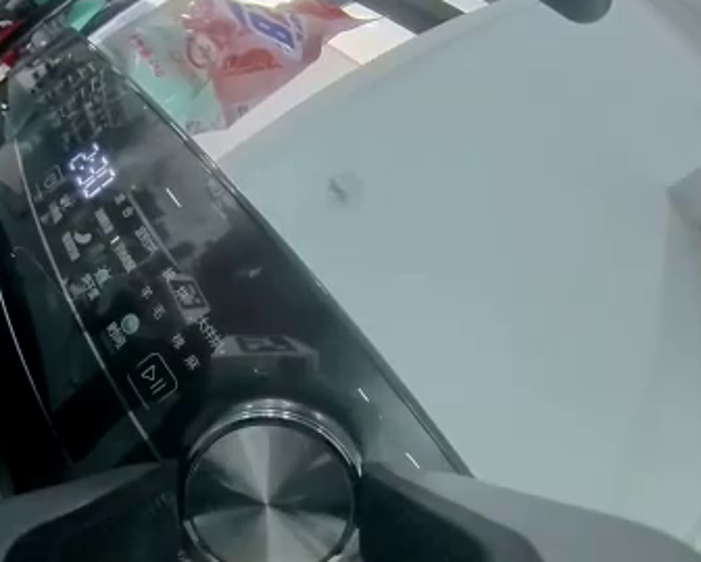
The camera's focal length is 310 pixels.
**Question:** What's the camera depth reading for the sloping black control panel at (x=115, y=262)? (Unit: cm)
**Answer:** 11.8

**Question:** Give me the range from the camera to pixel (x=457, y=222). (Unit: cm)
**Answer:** 109.4

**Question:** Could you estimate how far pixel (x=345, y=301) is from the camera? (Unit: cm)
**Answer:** 101.0

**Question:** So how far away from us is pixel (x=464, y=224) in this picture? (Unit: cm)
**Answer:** 109.4

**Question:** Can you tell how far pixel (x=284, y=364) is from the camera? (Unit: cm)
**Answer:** 10.8

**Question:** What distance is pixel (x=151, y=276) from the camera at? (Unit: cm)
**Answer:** 11.9

